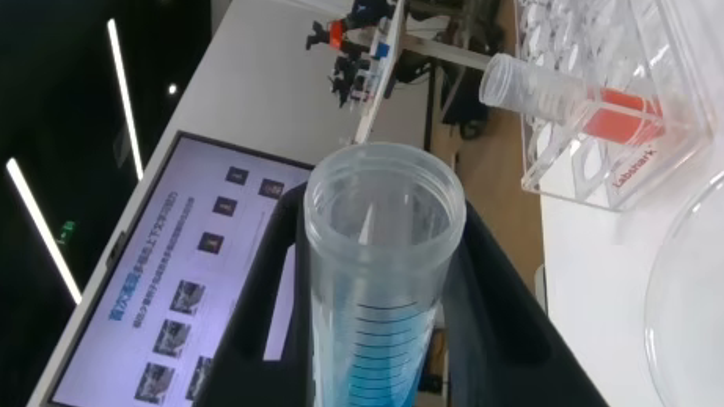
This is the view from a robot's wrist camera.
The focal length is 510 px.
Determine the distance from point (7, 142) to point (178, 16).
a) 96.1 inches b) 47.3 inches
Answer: a
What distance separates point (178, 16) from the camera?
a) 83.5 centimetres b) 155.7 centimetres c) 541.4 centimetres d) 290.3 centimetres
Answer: c
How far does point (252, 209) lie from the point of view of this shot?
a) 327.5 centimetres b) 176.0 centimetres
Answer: a
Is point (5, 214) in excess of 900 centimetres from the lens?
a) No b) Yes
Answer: a
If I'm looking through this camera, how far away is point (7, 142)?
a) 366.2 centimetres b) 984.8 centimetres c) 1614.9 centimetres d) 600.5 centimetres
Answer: a
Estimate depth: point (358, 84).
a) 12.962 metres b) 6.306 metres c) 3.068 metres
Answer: c
